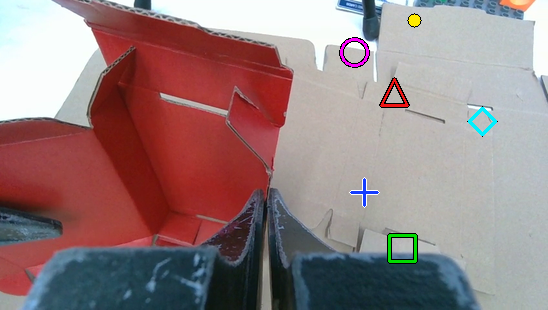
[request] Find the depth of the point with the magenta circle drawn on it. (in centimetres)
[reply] Depth: 31.3 centimeters.
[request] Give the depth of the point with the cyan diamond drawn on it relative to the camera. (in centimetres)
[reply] 27.4 centimeters from the camera.
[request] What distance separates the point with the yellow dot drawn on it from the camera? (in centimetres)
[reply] 31.9 centimeters.
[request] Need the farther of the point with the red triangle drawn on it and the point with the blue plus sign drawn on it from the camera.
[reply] The point with the red triangle drawn on it, it's more distant.
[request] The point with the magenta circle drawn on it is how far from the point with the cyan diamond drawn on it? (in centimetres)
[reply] roughly 14.8 centimeters
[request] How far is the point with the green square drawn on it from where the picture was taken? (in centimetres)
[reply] Close to 21.2 centimeters.
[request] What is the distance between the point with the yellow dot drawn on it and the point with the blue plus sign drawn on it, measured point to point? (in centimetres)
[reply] Close to 22.3 centimeters.
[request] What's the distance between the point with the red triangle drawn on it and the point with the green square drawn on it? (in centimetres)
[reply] Somewhere around 15.8 centimeters.
